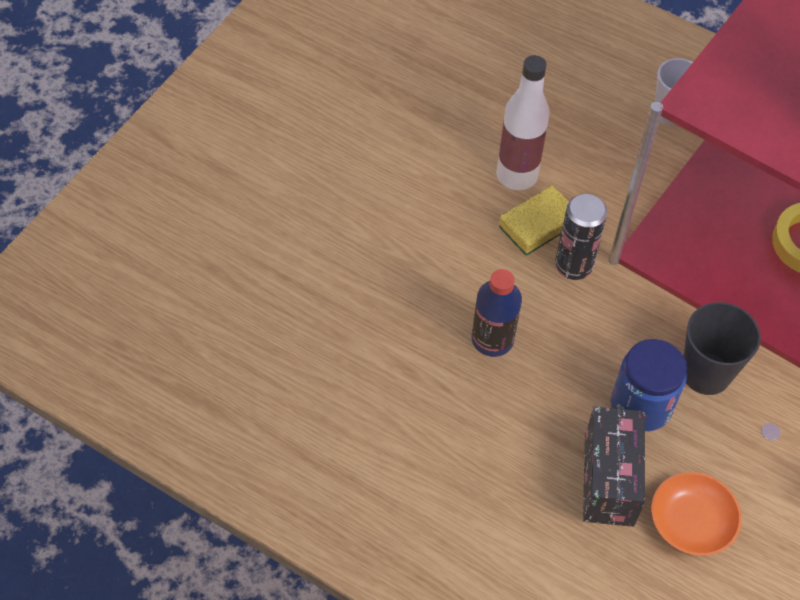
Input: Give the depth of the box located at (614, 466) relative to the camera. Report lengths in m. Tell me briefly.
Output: Relative to the camera, the box located at (614, 466) sits at a depth of 1.65 metres.
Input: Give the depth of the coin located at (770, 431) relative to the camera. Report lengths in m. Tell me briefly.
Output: Relative to the camera, the coin located at (770, 431) sits at a depth of 1.77 metres.
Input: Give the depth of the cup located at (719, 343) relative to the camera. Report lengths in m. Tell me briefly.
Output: Relative to the camera, the cup located at (719, 343) sits at a depth of 1.80 metres.
